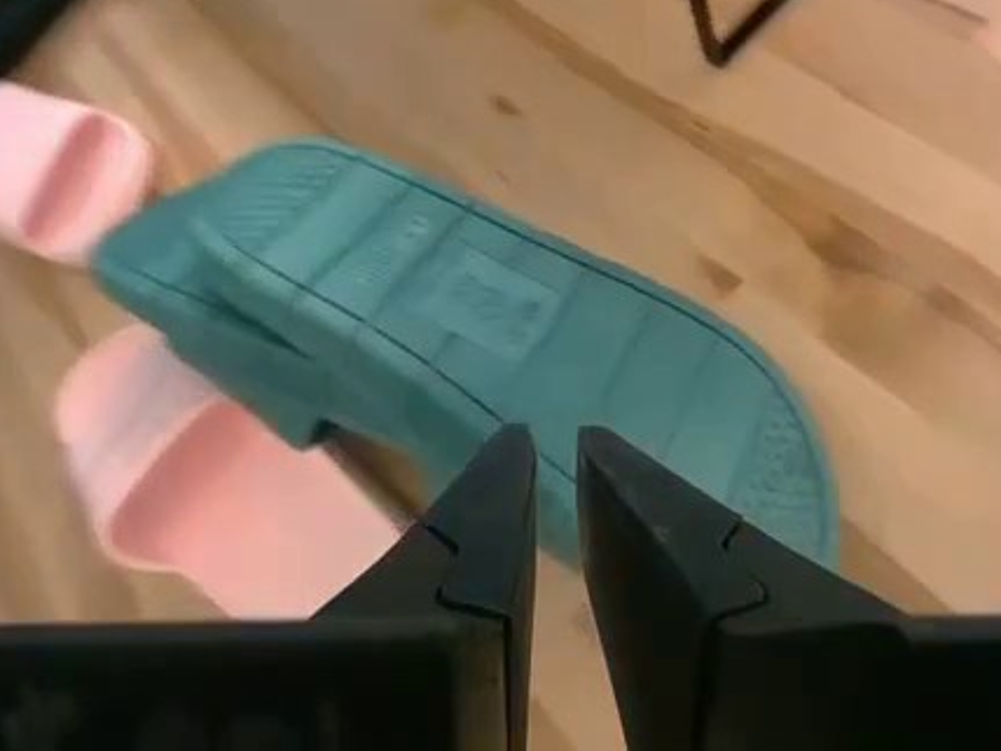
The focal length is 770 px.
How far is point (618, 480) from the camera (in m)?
0.088
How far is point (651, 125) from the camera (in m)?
0.350
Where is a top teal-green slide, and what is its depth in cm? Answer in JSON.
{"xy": [459, 342], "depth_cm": 25.3}
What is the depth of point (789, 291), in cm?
30.4
